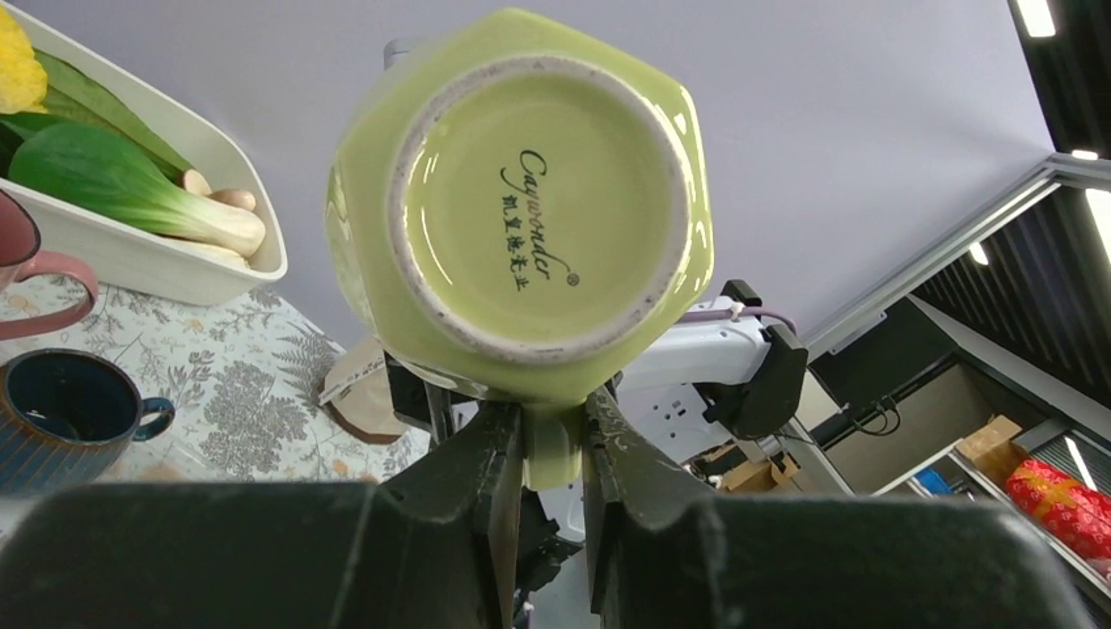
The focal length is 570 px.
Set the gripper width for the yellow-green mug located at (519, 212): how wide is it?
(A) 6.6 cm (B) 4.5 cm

A

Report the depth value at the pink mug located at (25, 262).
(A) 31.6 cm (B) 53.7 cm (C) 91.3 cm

A

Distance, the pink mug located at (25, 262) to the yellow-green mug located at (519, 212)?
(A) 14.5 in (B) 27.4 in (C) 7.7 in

A

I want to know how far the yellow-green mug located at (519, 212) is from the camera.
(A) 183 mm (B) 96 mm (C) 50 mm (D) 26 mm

B

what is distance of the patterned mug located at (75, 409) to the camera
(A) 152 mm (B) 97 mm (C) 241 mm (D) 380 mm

D

